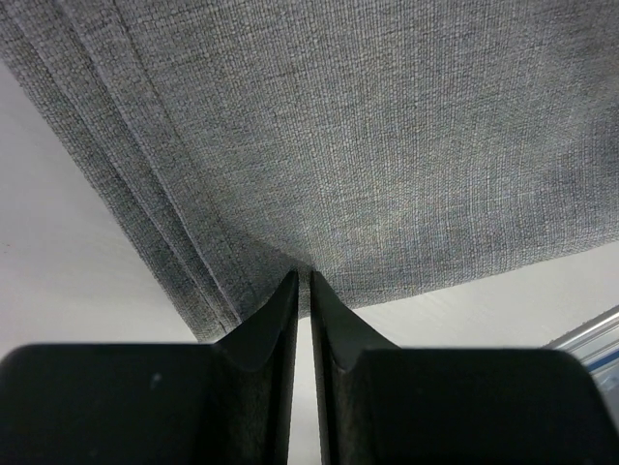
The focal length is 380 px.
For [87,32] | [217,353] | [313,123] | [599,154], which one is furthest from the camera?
[599,154]

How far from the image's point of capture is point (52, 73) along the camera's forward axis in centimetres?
8.8

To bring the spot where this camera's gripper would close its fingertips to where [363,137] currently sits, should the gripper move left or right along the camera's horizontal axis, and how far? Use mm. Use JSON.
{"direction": "right", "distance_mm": 19}

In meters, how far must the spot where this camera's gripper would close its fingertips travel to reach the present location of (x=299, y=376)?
0.082

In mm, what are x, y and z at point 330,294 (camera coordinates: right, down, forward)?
(6, 19, 119)

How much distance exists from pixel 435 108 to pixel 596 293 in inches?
6.88

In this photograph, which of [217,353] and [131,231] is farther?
[131,231]

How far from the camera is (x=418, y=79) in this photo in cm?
10.6

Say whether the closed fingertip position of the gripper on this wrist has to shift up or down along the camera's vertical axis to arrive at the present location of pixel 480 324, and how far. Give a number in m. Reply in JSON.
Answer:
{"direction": "down", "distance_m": 0.031}

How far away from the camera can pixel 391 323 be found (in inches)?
7.43

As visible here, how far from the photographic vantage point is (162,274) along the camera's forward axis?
0.129 meters

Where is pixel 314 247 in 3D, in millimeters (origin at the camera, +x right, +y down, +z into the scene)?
(2, 5, 136)

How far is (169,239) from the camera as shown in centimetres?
12.0

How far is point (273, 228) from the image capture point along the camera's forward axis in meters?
0.128

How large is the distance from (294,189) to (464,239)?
7.1 centimetres

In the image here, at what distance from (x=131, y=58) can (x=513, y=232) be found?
0.138 m

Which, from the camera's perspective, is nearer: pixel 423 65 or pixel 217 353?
pixel 217 353

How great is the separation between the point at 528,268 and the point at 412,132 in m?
0.110

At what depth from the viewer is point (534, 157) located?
0.129 meters

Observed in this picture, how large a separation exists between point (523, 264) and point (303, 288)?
3.55 inches

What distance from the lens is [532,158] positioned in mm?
130

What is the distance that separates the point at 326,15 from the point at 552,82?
74mm

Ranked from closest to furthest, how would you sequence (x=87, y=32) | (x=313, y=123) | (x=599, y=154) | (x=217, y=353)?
(x=217, y=353) → (x=87, y=32) → (x=313, y=123) → (x=599, y=154)

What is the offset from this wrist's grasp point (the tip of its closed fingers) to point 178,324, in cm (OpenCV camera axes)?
(-5.1, 1.9, 0.8)

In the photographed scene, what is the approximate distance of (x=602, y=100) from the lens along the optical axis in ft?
0.394

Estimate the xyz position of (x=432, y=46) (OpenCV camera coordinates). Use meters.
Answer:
(0.033, -0.050, 0.100)
